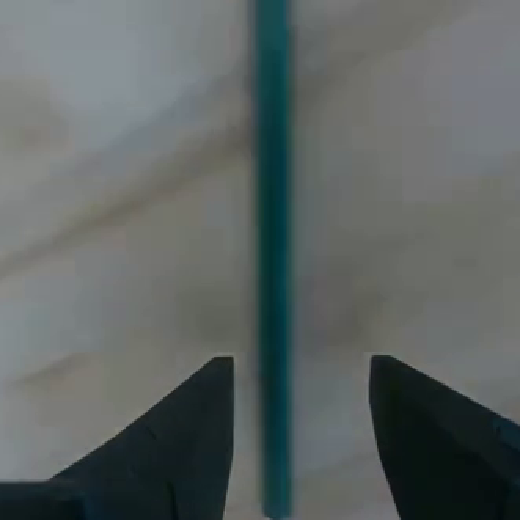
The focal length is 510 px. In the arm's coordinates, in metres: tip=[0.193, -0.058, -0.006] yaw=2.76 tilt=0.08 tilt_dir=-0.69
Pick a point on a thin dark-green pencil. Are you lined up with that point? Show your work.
Thin dark-green pencil: pixel (270, 236)
Spot straight below the gripper: (301, 347)
Offset right in the picture ≈ -0.007 m
Offset up in the picture ≈ 0.026 m
Picture right, in the arm's axes = (cos(yaw), sin(yaw)) = (cos(2.76), sin(2.76)) = (-0.928, 0.372)
Picture up, in the arm's axes = (-sin(yaw), cos(yaw)) = (-0.372, -0.928)
Move = offset right * picture right + offset up * picture up = -0.007 * (-0.928, 0.372) + 0.026 * (-0.372, -0.928) = (-0.003, -0.027) m
Target = tip + move = (0.193, -0.058) + (-0.003, -0.027) = (0.190, -0.085) m
Length of the move = sqrt((-0.003)^2 + (-0.027)^2) = 0.027 m
Lined up (within 0.02 m)? 0.027 >= 0.02, so no
